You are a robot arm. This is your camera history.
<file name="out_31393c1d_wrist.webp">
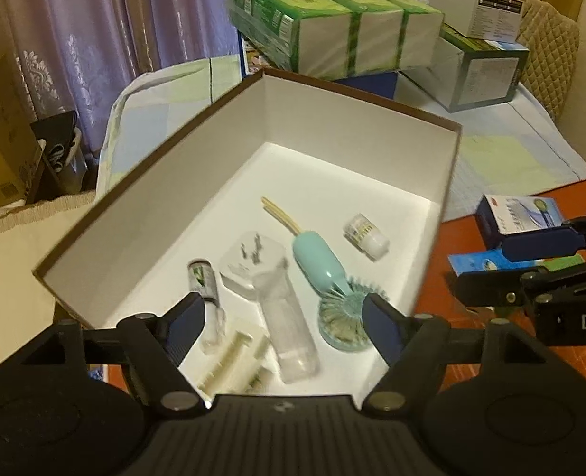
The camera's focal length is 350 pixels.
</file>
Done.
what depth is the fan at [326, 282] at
32.2 centimeters.
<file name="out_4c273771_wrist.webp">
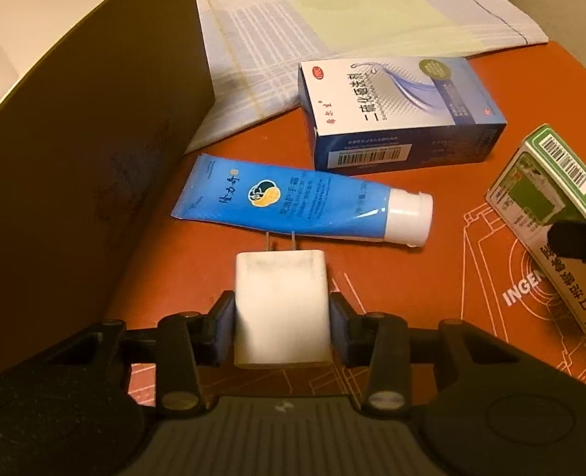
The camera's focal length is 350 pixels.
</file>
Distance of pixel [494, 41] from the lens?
26.5 centimeters.
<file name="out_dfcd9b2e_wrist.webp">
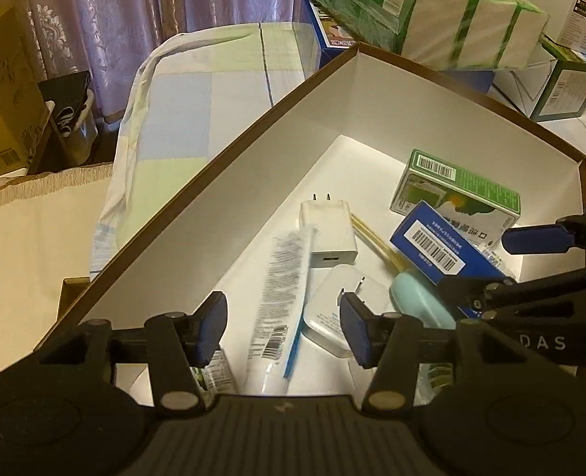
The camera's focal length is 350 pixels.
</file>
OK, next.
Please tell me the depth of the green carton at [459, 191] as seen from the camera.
27.4 centimeters.
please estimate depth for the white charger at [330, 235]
27.7 centimeters.
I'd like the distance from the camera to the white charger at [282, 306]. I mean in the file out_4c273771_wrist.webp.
14.2 centimeters.
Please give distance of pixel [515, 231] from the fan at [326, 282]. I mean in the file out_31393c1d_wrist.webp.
22.7 centimeters.
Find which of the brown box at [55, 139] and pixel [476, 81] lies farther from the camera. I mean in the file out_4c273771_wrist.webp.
Pixel [476, 81].
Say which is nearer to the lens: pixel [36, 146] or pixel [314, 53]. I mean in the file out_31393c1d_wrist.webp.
Pixel [314, 53].
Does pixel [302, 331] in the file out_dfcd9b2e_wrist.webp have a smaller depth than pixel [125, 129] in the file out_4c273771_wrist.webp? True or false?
False.
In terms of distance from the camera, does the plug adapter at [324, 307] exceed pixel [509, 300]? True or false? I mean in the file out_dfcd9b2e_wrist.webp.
True.
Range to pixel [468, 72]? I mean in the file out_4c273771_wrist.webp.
19.2 centimeters.
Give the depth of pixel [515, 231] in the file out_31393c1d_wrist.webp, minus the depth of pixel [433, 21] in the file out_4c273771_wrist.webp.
6.9 centimeters.
